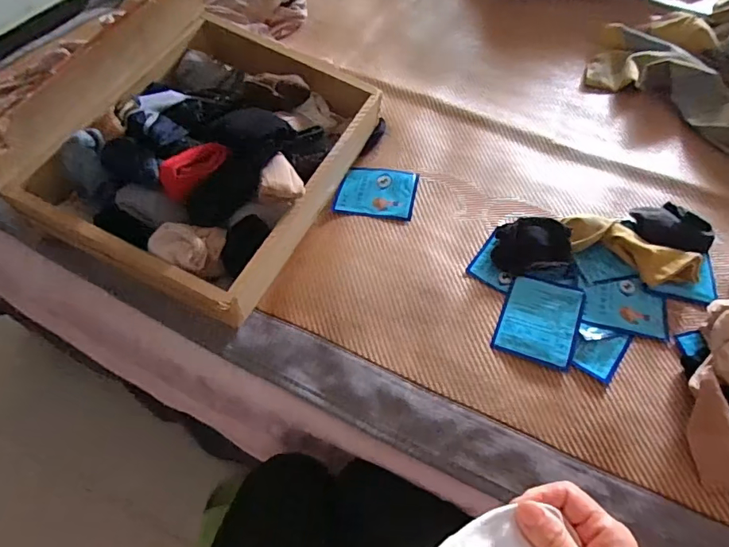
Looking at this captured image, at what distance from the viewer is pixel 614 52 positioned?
801 mm

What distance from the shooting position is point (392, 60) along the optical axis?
0.830m

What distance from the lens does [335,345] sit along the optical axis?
544mm

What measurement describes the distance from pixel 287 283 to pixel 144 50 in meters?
0.359

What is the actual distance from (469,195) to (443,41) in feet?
1.189

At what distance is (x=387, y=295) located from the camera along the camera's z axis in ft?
1.876

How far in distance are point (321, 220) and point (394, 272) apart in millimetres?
126

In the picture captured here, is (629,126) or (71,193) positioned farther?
(629,126)

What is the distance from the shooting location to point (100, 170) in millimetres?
576

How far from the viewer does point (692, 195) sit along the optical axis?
63.3 cm

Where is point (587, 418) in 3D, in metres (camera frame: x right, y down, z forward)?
(0.234, 0.152, 0.478)

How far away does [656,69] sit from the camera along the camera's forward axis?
742 millimetres

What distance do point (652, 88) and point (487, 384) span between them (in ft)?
1.930

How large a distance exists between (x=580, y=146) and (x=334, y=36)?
48.3 centimetres

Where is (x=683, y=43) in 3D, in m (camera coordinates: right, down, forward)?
(0.566, -0.408, 0.798)

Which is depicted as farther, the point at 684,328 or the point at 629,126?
the point at 629,126

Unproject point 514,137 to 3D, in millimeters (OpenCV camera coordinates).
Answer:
(234, -211, 715)

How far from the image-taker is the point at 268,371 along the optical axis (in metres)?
0.546

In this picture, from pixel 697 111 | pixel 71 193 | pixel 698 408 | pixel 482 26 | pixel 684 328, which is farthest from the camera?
pixel 482 26

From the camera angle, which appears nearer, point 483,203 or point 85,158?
point 85,158

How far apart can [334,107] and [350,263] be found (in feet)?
0.866

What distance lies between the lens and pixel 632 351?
508 mm

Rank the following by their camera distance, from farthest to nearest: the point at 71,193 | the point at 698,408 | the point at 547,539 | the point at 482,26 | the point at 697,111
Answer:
the point at 482,26
the point at 697,111
the point at 71,193
the point at 698,408
the point at 547,539
